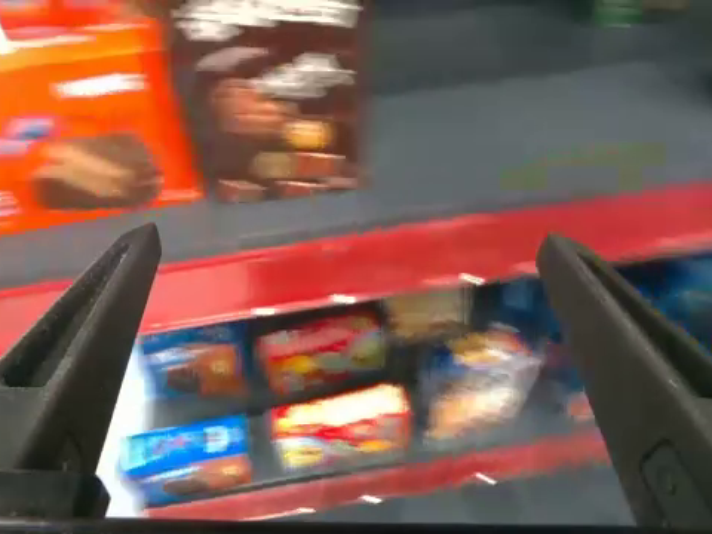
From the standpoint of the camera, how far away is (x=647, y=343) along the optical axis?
0.09 metres

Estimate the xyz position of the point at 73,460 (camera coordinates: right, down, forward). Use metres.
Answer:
(-0.047, 0.032, 0.078)

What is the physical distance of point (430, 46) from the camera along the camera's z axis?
429 millimetres

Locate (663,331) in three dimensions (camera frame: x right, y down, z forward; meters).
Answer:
(0.056, 0.012, 0.095)

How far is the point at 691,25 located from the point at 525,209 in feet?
1.01

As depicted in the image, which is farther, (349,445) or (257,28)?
(349,445)

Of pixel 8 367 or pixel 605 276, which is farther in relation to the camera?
pixel 605 276

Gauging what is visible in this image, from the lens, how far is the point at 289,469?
0.56m

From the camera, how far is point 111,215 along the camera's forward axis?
0.27 meters

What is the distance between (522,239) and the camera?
11.47 inches

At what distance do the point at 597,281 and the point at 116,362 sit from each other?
0.333 feet

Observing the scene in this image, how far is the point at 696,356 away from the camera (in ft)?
0.29

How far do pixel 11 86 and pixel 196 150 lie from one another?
88mm

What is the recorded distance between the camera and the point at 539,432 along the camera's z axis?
597mm

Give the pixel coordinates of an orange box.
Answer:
(12, 126)

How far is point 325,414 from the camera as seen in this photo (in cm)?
54.3

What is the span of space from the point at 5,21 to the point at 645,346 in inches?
10.79

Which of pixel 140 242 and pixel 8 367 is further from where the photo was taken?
pixel 140 242

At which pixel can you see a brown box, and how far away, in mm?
[266,97], 234 mm
